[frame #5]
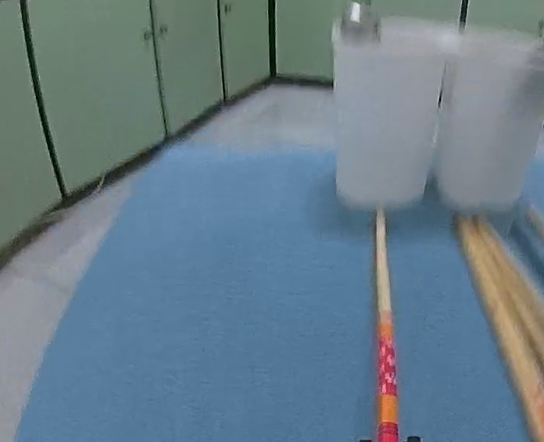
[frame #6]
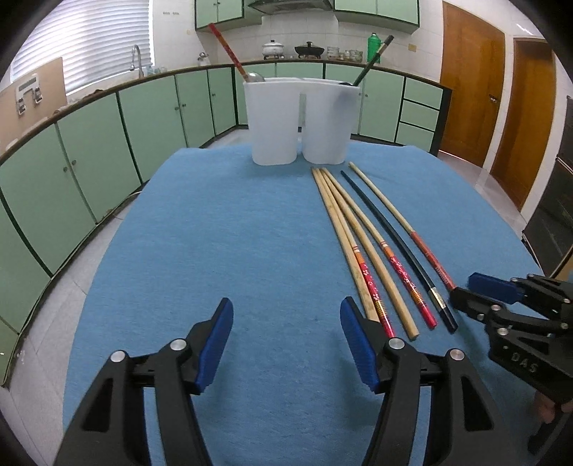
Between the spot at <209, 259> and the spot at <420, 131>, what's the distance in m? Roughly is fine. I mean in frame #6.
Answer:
2.2 m
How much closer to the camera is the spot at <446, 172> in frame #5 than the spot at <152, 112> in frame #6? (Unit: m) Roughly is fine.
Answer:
0.8 m
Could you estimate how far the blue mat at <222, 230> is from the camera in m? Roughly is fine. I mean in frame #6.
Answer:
0.2 m
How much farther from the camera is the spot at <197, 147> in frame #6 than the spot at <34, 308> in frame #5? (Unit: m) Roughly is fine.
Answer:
0.5 m
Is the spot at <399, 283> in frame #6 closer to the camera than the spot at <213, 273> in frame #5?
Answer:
yep
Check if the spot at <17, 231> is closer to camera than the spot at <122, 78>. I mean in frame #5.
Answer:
yep
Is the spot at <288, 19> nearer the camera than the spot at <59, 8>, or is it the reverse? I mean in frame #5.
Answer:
the spot at <59, 8>
